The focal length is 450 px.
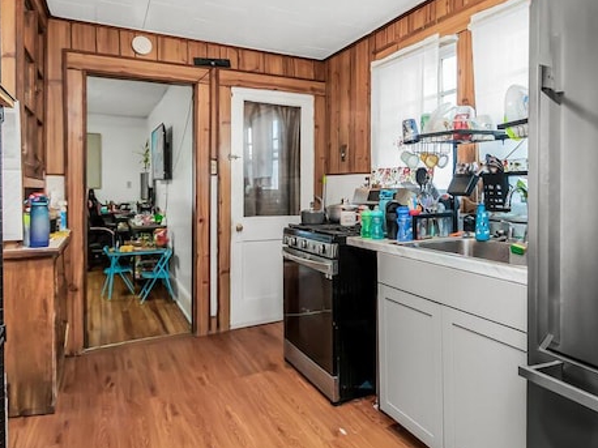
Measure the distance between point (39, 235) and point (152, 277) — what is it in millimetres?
2741

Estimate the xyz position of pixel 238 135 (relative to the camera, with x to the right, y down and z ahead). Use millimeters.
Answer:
(-519, -782, 3913)

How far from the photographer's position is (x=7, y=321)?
248 cm

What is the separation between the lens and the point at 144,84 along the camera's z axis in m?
5.23

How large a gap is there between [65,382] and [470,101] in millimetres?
3045

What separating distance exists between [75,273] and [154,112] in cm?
400

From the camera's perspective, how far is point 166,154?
18.1 ft

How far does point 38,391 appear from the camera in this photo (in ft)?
8.48

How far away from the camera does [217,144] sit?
12.6 feet

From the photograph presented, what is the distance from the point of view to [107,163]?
7945 mm

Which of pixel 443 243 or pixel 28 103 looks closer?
pixel 443 243

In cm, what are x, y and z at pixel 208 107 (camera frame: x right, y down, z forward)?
(-75, -99, 379)

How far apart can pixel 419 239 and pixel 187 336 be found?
238 cm

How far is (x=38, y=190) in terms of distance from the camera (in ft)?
10.7

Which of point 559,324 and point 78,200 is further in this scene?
point 78,200

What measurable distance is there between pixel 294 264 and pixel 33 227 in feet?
4.81

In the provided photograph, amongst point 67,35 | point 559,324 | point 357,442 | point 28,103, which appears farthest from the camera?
point 67,35

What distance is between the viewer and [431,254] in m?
1.85

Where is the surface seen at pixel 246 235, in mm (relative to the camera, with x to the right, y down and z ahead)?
(-454, 95, 4021)

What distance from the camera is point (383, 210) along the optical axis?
8.31 feet

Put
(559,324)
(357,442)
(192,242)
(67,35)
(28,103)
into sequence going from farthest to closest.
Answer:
1. (192,242)
2. (67,35)
3. (28,103)
4. (357,442)
5. (559,324)

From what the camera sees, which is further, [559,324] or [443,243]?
[443,243]

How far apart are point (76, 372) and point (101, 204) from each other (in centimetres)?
487
